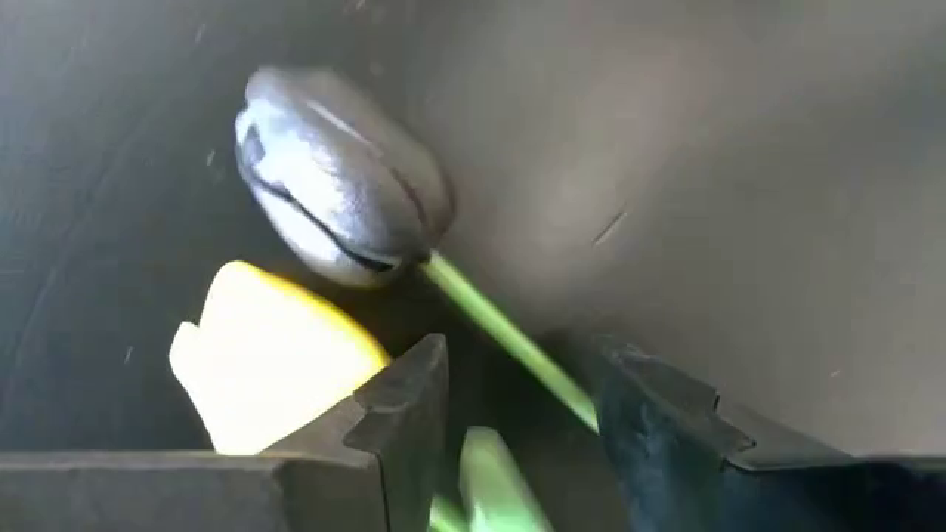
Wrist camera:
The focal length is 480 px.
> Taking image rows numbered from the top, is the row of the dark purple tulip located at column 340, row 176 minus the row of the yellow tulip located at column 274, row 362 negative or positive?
Negative
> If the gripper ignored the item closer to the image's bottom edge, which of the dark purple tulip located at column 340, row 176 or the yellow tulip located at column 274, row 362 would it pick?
The dark purple tulip
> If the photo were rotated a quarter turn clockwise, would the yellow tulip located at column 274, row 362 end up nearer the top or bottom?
Top
